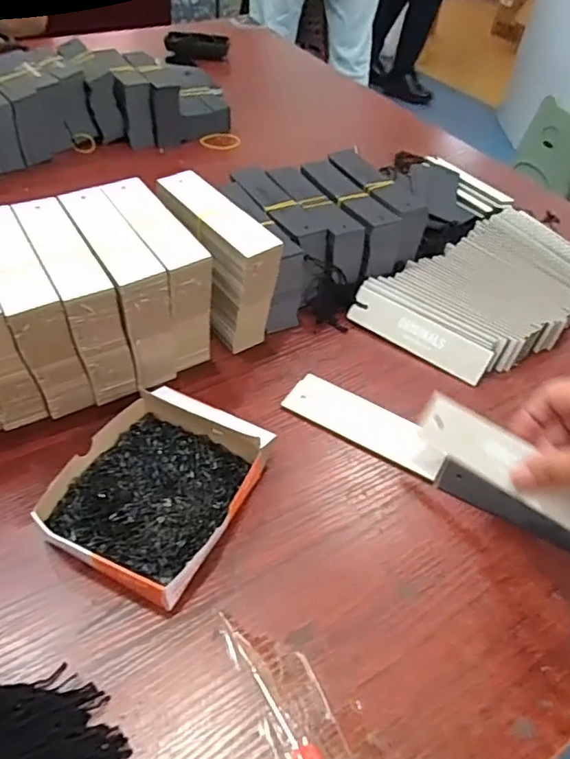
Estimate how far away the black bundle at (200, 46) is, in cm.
96.1
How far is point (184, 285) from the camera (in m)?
0.43
